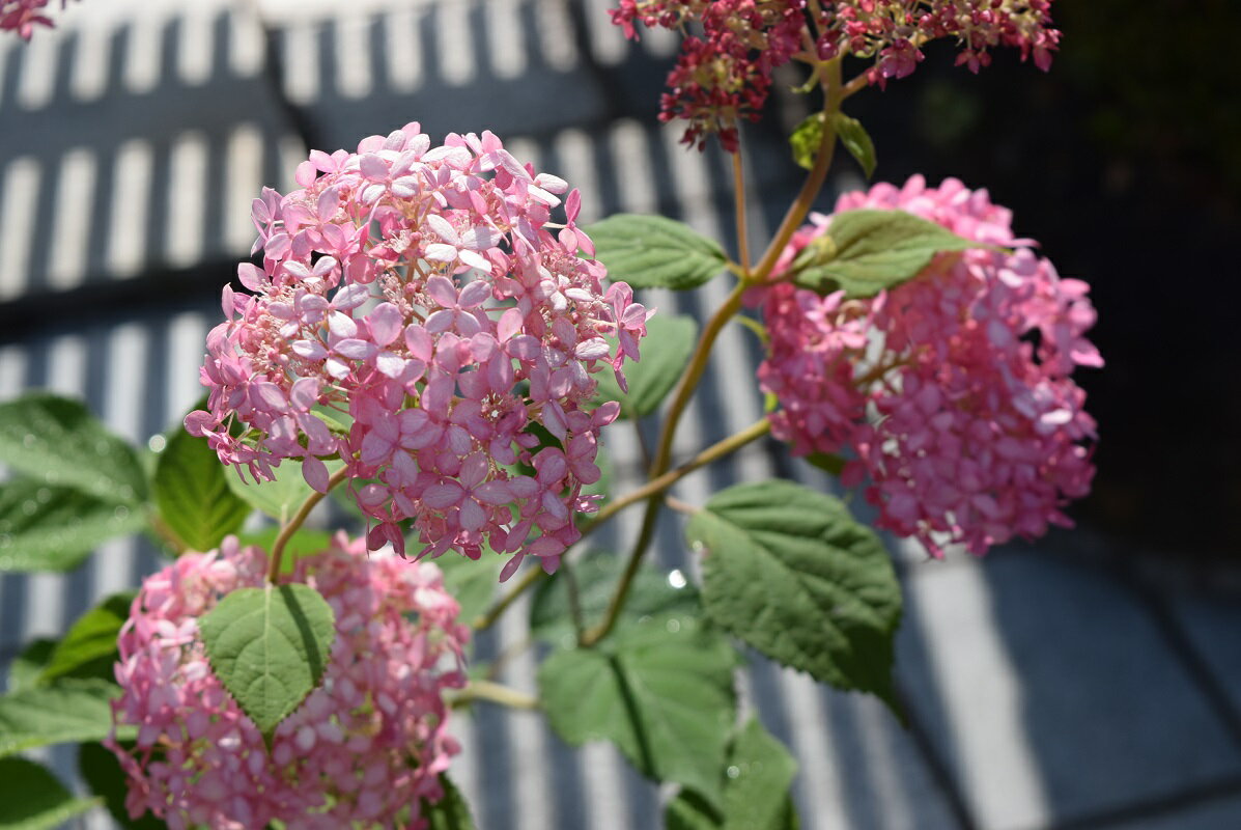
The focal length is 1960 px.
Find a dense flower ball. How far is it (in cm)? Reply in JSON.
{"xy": [424, 344], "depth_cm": 51.9}
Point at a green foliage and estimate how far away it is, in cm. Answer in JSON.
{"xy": [800, 582], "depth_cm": 67.3}
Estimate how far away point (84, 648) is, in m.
0.684
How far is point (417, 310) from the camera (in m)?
0.535
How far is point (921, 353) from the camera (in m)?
0.648
